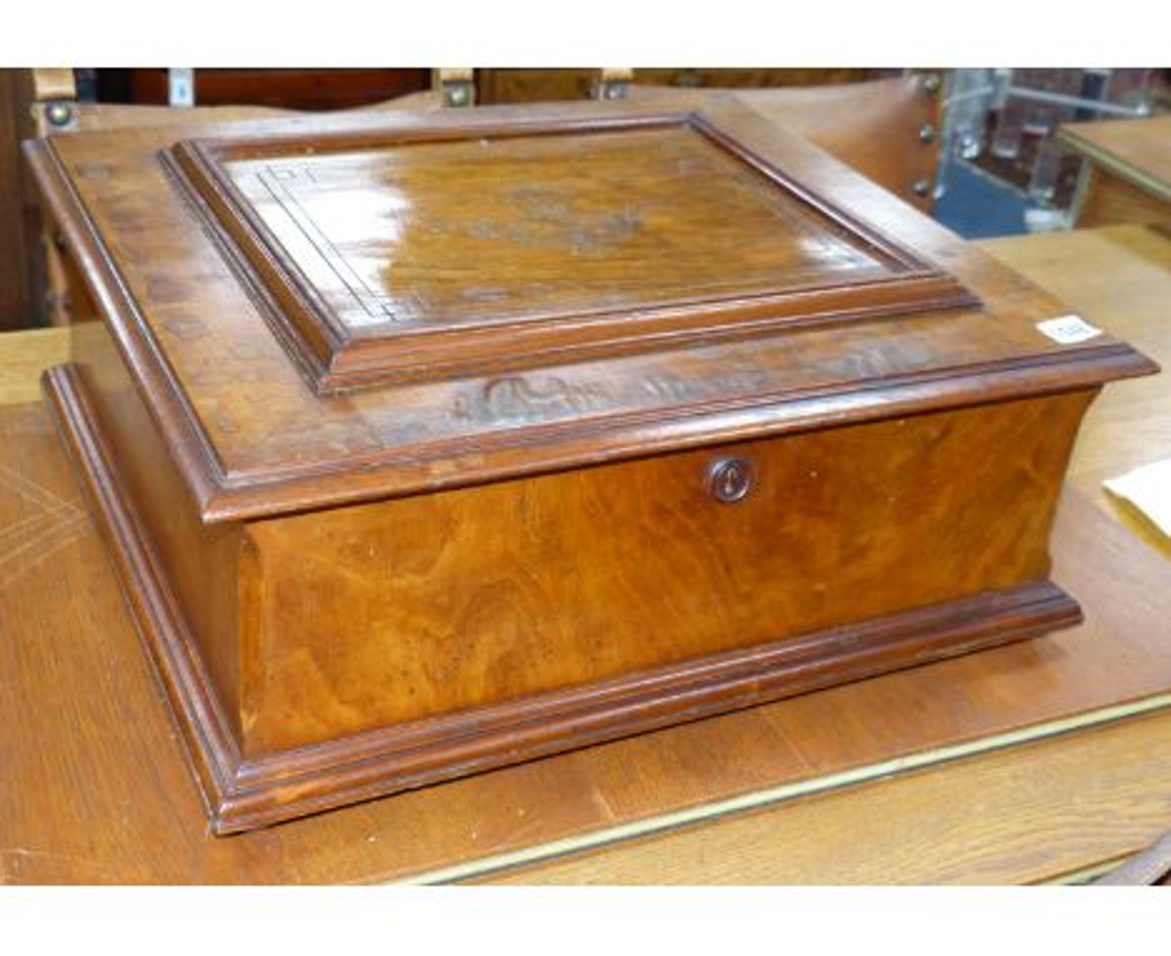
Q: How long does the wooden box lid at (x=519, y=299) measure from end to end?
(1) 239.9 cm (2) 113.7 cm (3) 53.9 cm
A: 3
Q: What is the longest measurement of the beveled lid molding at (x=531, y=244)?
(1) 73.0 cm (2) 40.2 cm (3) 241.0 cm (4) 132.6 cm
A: 2
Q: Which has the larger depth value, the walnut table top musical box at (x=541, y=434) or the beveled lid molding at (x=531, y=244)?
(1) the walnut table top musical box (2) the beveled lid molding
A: 2
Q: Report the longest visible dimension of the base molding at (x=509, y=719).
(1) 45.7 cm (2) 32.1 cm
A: 1
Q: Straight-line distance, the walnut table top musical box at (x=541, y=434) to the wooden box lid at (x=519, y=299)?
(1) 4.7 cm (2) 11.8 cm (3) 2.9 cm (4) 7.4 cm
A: 2
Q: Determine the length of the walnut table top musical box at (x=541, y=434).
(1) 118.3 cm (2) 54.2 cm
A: 2
